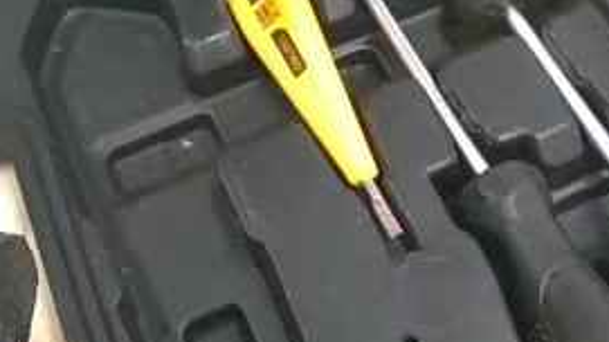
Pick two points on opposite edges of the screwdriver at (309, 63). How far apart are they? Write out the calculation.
Actual size ≈ 1.5 cm
Edge pixels: (274, 80), (331, 54)
Apparent size = √((331 − 274)² + (80 − 54)²) = 63 px
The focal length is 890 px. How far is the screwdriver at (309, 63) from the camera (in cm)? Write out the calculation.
Distance from the camera = focal length × actual size ÷ apparent size = 890 × 1.5 ÷ 63 = 21.2 cm
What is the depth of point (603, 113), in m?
0.203
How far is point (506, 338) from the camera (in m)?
0.180
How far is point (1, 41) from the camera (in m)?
0.226
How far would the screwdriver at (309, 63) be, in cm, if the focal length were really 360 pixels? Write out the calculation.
Distance from the camera = focal length × actual size ÷ apparent size = 360 × 1.5 ÷ 63 = 8.6 cm
